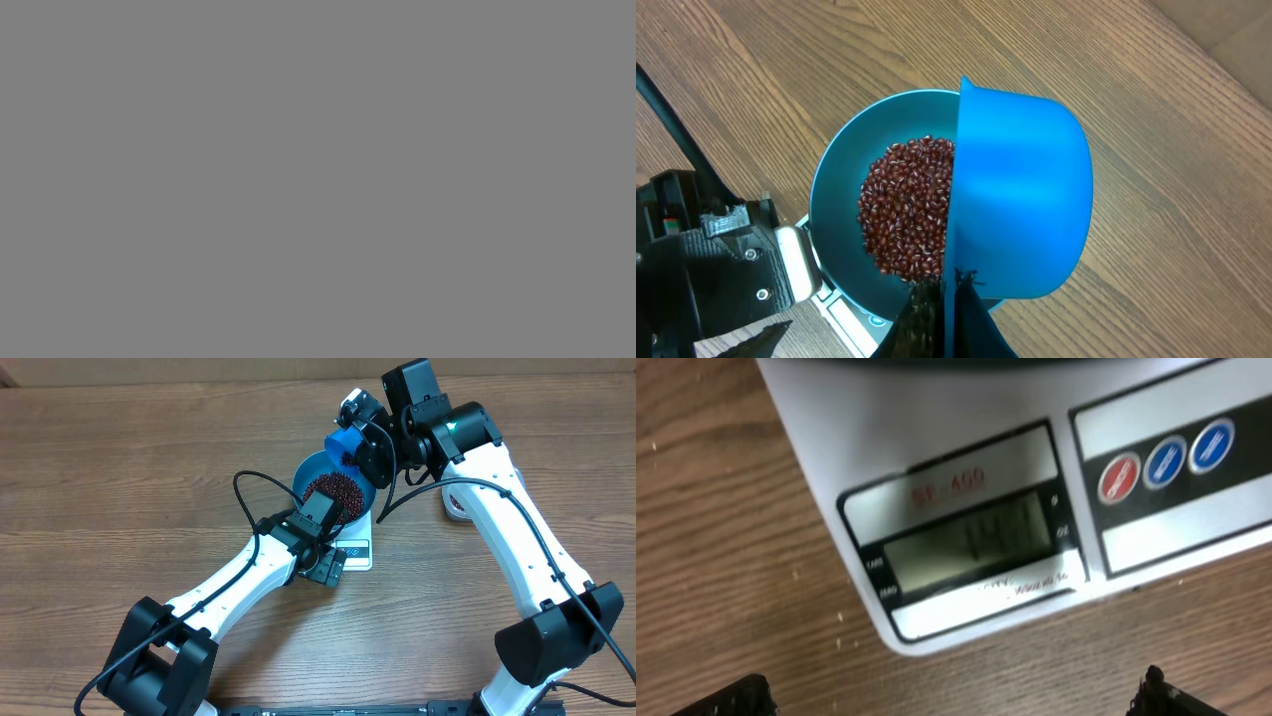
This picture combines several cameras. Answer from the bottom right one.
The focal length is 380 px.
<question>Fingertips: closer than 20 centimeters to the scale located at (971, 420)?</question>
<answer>yes</answer>
